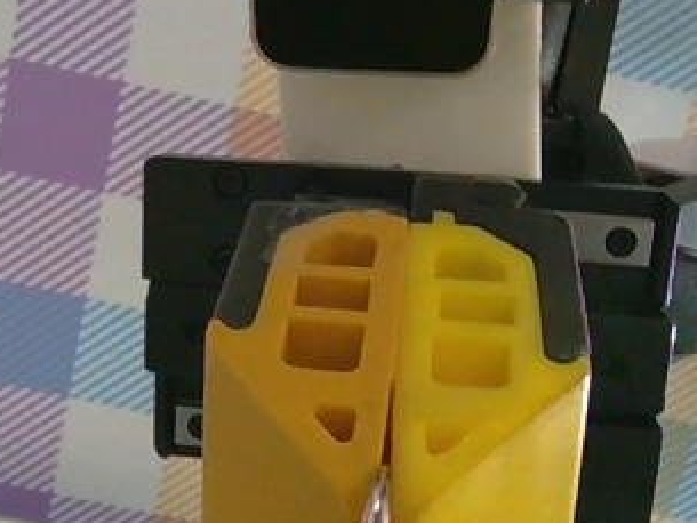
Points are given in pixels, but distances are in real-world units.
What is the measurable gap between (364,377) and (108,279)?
64.3 centimetres

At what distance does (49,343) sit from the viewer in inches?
28.71

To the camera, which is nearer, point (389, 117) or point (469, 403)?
point (469, 403)

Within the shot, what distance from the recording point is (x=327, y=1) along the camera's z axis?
5.91 inches

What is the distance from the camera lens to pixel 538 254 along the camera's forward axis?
135mm

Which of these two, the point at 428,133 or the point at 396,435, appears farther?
the point at 428,133

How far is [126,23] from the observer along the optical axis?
2.246ft

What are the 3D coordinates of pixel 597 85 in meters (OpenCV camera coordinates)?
(0.072, -0.051, 0.264)

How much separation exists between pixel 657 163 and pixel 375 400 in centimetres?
28.5

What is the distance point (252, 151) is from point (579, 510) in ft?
1.863

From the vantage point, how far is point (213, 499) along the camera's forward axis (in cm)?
11.5

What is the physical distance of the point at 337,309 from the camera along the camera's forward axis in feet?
0.418

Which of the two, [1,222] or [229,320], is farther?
[1,222]

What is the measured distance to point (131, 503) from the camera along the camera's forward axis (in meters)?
0.758

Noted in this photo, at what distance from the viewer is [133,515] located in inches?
29.92

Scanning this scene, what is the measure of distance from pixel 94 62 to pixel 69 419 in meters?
0.293

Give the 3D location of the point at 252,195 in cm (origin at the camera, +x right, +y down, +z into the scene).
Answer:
(-1.8, -1.2, 16.6)

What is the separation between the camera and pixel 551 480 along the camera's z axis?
0.357 feet

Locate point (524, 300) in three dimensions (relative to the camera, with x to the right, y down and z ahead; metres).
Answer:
(0.024, 0.005, 0.125)

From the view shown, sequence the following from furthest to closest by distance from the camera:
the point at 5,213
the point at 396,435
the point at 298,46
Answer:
the point at 5,213
the point at 298,46
the point at 396,435

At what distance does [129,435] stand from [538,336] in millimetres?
676

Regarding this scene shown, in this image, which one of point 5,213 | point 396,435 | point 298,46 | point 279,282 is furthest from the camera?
point 5,213

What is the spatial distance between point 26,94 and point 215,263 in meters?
0.584
